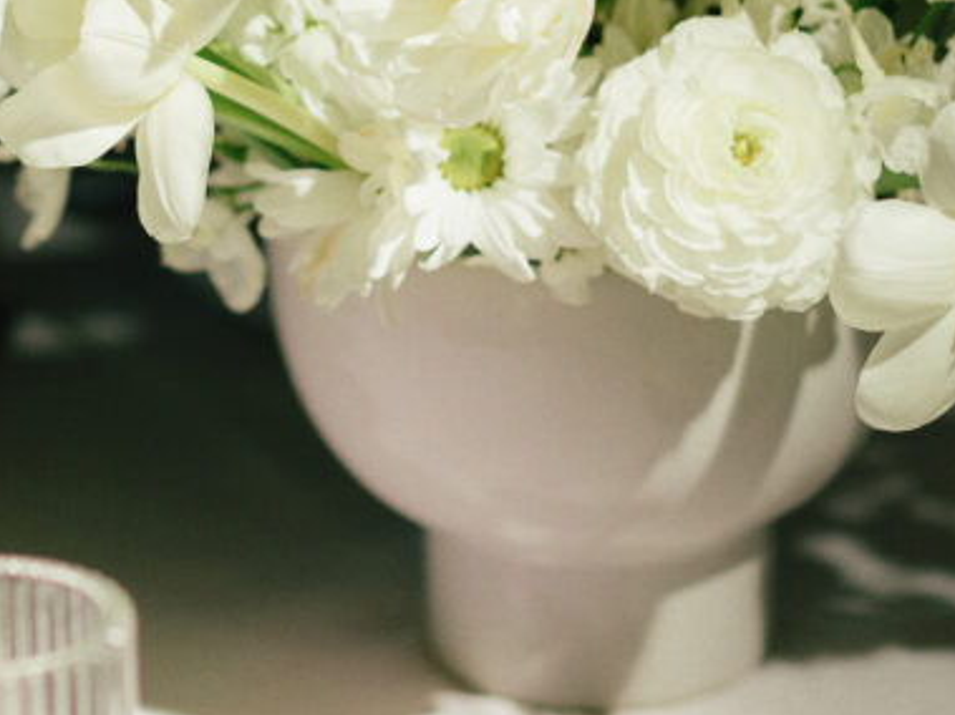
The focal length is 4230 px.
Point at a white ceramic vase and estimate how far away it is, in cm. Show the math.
Location: (578, 467)
Endpoints: (285, 351), (764, 537)
Size in the image = sqrt((764 - 285)^2 + (537 - 351)^2) = 514 px
Physical size ≈ 12.7 cm
Depth = focal length * physical size / size in the image = 4230 * 12.7 / 514 = 104.5 cm
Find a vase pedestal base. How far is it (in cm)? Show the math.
Location: (595, 623)
Endpoints: (429, 620), (764, 623)
Size in the image = sqrt((764 - 429)^2 + (623 - 620)^2) = 335 px
Physical size ≈ 8.7 cm
Depth = focal length * physical size / size in the image = 4230 * 8.7 / 335 = 109.9 cm
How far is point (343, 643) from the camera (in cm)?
113.8
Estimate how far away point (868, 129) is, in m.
0.952
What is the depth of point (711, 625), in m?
1.097
